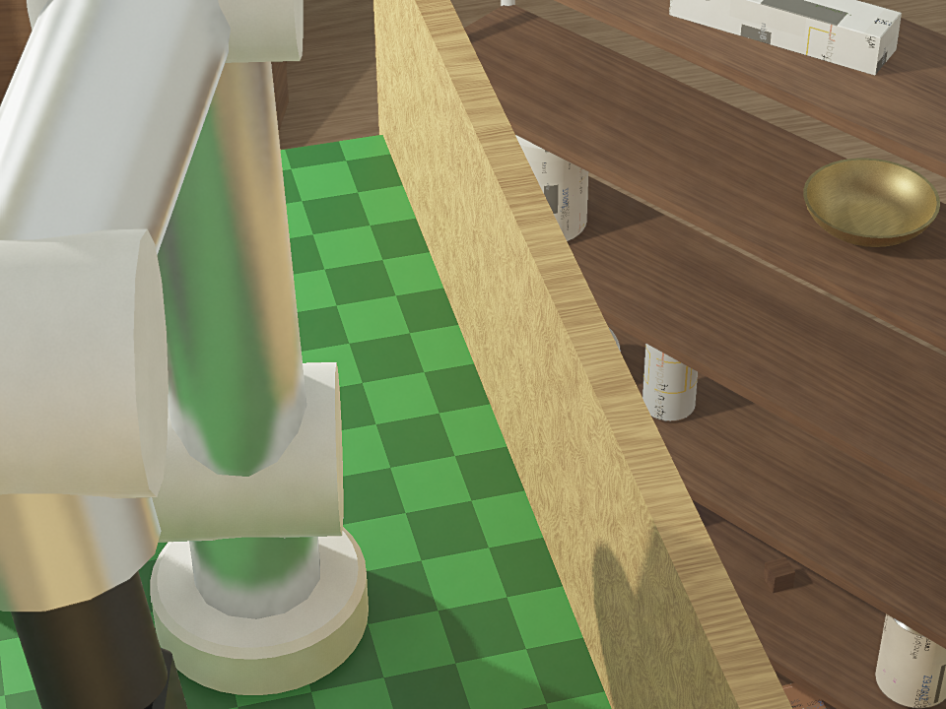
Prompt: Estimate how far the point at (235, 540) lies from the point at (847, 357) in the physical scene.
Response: 1.04 m

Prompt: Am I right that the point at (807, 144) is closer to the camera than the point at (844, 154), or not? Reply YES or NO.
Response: YES

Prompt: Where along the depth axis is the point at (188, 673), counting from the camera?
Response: 1.05 m

